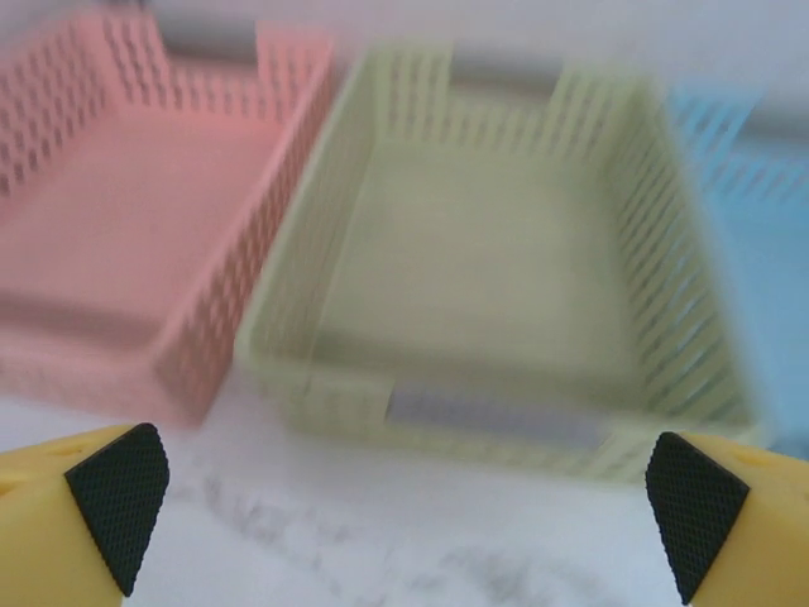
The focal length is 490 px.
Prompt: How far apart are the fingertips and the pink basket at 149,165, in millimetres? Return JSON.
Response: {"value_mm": 380}

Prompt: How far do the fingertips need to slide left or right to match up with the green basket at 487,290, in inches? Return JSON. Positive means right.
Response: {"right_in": 2.0}

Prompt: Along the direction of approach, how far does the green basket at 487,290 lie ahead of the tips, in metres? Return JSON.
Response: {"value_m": 0.221}

